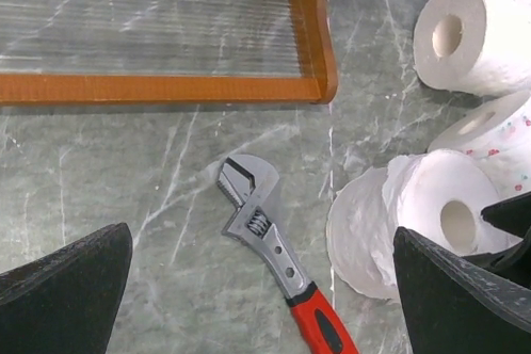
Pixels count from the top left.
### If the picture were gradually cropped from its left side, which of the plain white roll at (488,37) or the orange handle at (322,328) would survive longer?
the plain white roll

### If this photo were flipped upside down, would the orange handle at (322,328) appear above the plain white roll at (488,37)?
yes

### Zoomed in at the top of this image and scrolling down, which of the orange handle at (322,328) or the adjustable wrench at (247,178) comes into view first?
the adjustable wrench

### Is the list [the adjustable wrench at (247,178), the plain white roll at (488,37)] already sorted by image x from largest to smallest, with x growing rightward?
no

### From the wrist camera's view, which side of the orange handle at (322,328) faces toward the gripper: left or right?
left

